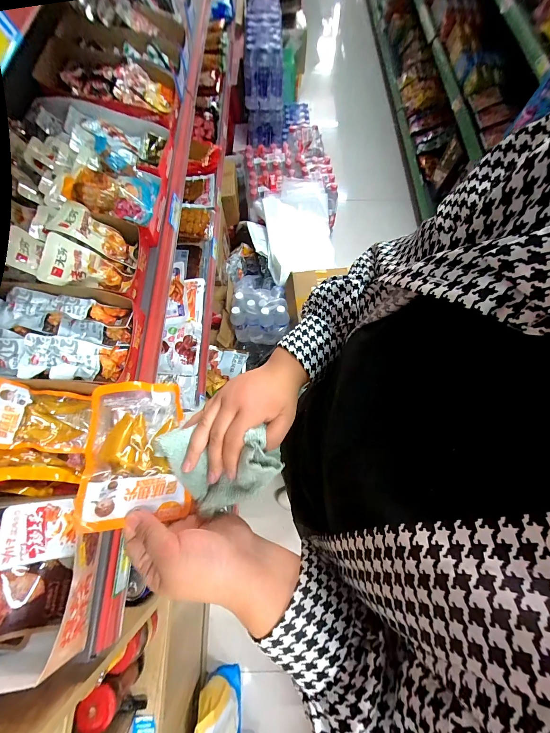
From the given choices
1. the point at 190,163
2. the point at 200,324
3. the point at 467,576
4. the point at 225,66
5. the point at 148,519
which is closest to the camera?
the point at 467,576

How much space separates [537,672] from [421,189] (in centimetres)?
205.1

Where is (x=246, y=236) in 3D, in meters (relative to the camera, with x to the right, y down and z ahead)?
(-0.136, -0.629, 1.388)

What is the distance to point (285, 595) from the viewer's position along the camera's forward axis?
9.64 inches

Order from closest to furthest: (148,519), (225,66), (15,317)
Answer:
(148,519)
(15,317)
(225,66)

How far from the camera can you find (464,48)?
3.948 ft

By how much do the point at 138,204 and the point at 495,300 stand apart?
1.921 ft

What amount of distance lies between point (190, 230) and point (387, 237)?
1571mm

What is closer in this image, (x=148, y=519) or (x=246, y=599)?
(x=246, y=599)

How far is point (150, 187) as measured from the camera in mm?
602

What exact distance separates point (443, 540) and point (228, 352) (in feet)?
3.260

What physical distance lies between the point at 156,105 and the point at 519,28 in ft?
3.980

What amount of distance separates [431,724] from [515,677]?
99 millimetres

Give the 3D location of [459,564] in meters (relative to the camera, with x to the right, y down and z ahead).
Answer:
(0.100, 0.108, 0.156)

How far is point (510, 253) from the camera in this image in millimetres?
177

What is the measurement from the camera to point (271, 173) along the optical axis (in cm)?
130.3

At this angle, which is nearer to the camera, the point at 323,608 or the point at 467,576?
the point at 467,576

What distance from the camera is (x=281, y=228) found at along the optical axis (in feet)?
4.620

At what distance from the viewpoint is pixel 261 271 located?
132.7cm

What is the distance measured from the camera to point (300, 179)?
4.216ft

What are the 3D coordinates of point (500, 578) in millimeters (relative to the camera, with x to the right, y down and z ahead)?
(111, 105, 142)

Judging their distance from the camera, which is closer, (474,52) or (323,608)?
(323,608)

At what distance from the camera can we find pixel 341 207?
5.914 ft
